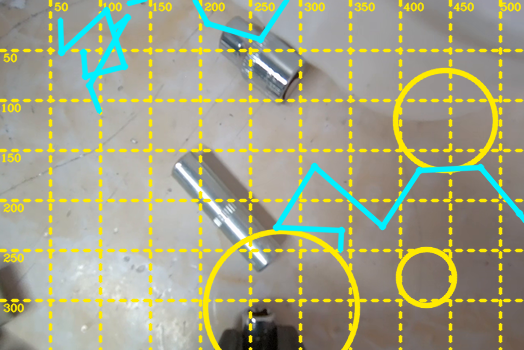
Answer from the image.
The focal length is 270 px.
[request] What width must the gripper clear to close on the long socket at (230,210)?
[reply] 1.1 centimeters or so.
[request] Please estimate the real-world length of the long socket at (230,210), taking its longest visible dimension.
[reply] Probably 4.7 centimeters.
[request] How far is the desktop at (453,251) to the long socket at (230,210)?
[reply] Approximately 8.5 centimeters.
